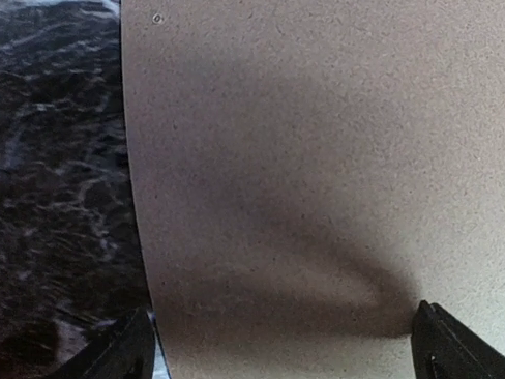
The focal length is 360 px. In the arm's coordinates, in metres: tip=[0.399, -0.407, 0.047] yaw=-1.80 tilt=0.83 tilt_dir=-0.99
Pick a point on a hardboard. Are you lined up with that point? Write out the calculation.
Hardboard: at (368, 78)
Going straight down, the gripper lands at: (261, 319)
Error right in the image ≈ 0.026 m
Error up in the image ≈ 0.076 m
Image right, in the arm's axes = (cos(yaw), sin(yaw)) = (cos(-1.80), sin(-1.80)) = (-0.227, -0.974)
Image up, in the arm's axes = (-sin(yaw), cos(yaw)) = (0.974, -0.227)
Move = error right × image right + error up × image up = 0.026 × (-0.227, -0.974) + 0.076 × (0.974, -0.227) = (0.068, -0.043) m
Goal = tip + move = (0.399, -0.407) + (0.068, -0.043) = (0.467, -0.450) m
Length of the move = √(0.068² + (-0.043)²) = 0.080 m
Lined up (within 0.02 m)? 0.080 ≥ 0.02, so no
